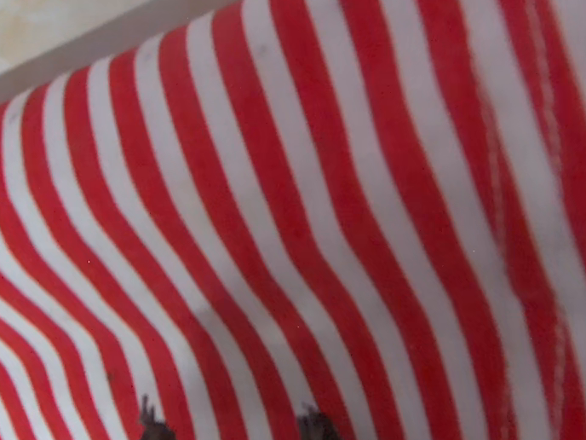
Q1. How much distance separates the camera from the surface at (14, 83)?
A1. roughly 10.1 centimetres

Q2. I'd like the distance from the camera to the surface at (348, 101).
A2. roughly 8.2 centimetres

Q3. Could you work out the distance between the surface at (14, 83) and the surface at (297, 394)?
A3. roughly 7.3 centimetres

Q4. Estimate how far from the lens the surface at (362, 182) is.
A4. roughly 8.5 centimetres

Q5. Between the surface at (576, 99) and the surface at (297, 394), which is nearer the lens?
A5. the surface at (576, 99)

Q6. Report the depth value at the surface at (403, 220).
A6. roughly 8.6 centimetres

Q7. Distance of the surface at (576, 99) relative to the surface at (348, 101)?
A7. roughly 2.9 centimetres

